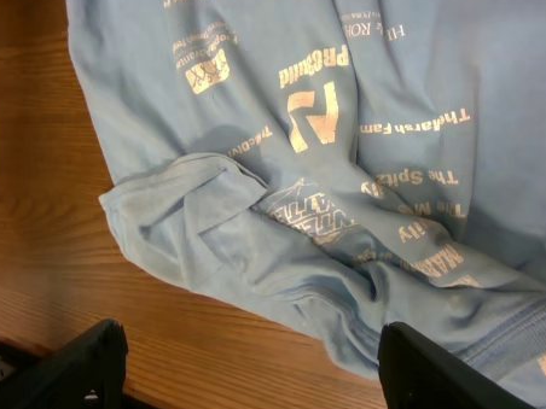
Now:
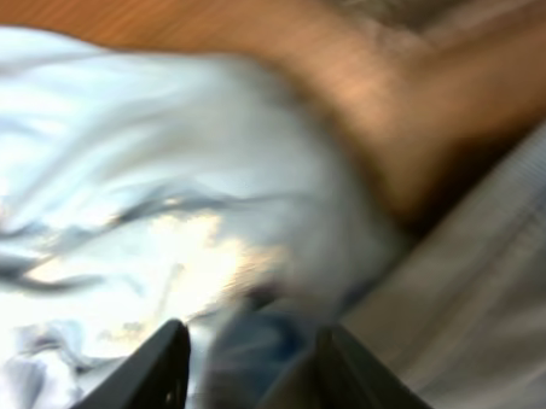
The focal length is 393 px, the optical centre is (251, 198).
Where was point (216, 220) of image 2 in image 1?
out of view
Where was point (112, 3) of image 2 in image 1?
out of view
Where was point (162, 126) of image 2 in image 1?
out of view
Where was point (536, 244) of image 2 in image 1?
out of view
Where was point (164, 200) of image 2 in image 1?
out of view
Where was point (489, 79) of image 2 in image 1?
out of view
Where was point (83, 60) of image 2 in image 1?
out of view
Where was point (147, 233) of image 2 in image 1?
out of view
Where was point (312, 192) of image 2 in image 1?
out of view
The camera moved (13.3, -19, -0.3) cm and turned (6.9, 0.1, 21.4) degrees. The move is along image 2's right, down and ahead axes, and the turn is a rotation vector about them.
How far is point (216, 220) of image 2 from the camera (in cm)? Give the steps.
Same point in image 1: out of view, so can't triangulate
Estimated depth ≈ 16.3 cm
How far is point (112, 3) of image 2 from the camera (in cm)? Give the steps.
Same point in image 1: out of view, so can't triangulate
Estimated depth ≈ 18.4 cm
